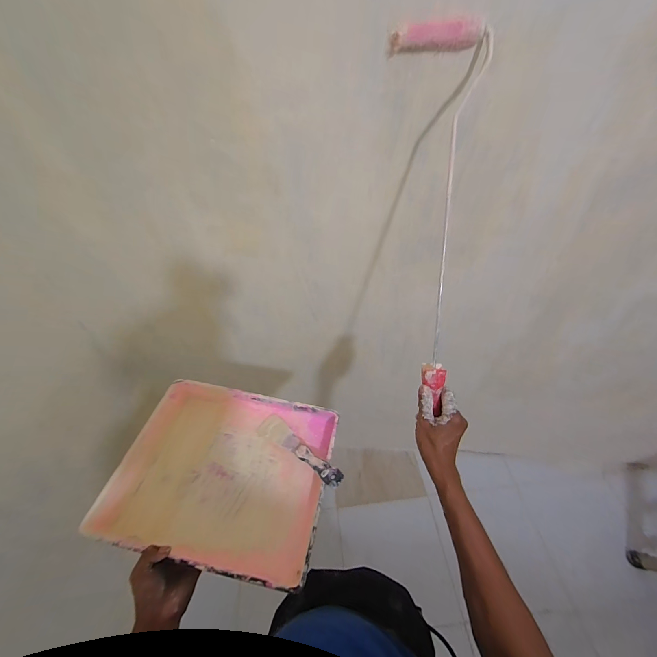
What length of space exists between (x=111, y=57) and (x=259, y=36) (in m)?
0.240

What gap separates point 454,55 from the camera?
39.9 centimetres

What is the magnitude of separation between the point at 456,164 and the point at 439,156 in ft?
0.121

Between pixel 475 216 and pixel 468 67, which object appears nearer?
pixel 468 67

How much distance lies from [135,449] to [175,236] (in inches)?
18.26

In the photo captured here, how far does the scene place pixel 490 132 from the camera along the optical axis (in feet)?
1.530

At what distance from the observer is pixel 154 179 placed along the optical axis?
0.599 metres

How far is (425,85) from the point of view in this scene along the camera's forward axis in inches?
16.92

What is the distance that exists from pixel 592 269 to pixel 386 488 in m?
1.162

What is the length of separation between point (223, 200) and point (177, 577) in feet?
2.161

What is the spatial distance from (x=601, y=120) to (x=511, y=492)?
1.511 metres

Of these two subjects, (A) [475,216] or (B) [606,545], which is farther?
(B) [606,545]

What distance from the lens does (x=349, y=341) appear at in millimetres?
877

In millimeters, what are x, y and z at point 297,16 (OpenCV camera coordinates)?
(-42, -427, 404)

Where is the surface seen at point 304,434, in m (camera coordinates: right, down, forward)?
(-0.048, 0.209, 0.585)

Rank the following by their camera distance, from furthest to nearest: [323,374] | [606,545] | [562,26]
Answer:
[606,545], [323,374], [562,26]

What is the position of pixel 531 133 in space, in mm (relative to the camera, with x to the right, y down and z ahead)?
(320, -307, 466)

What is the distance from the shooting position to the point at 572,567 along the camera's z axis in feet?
4.016

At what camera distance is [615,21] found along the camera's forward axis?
1.212ft

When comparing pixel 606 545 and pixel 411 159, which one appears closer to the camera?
pixel 411 159

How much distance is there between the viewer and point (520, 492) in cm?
137.0

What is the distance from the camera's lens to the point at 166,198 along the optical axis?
628mm

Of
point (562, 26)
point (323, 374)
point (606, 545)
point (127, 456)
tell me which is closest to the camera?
point (562, 26)
